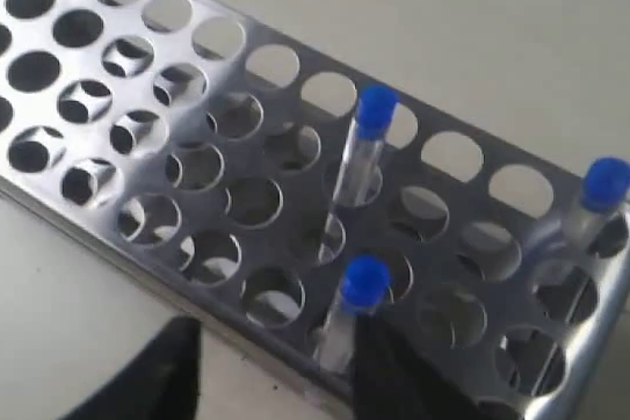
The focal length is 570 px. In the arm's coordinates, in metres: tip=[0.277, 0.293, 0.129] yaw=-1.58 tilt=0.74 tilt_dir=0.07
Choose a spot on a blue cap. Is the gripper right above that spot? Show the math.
Blue cap: pixel (609, 179)
Spot straight below the gripper: (289, 381)
Error right in the image ~ 0.092 m
Error up in the image ~ 0.053 m
Image right, in the arm's axes = (cos(yaw), sin(yaw)) = (cos(-1.58), sin(-1.58)) = (-0.009, -1.000)
Image up, in the arm's axes = (-sin(yaw), cos(yaw)) = (1.000, -0.009)
Move = error right * image right + error up * image up = 0.092 * (-0.009, -1.000) + 0.053 * (1.000, -0.009) = (0.052, -0.092) m
Goal = tip + move = (0.277, 0.293) + (0.052, -0.092) = (0.329, 0.201) m
Distance to move = sqrt(0.052**2 + (-0.092)**2) = 0.106 m
Lined up (within 0.02 m)? 0.106 >= 0.02, so no
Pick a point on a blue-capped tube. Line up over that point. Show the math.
Blue-capped tube: pixel (367, 280)
Spot straight below the gripper: (289, 381)
Error right in the image ~ 0.022 m
Error up in the image ~ 0.023 m
Image right, in the arm's axes = (cos(yaw), sin(yaw)) = (cos(-1.58), sin(-1.58)) = (-0.009, -1.000)
Image up, in the arm's axes = (-sin(yaw), cos(yaw)) = (1.000, -0.009)
Move = error right * image right + error up * image up = 0.022 * (-0.009, -1.000) + 0.023 * (1.000, -0.009) = (0.023, -0.022) m
Goal = tip + move = (0.277, 0.293) + (0.023, -0.022) = (0.300, 0.271) m
Distance to move = sqrt(0.023**2 + (-0.022)**2) = 0.032 m
Lined up already (within 0.02 m)? 0.032 >= 0.02, so no
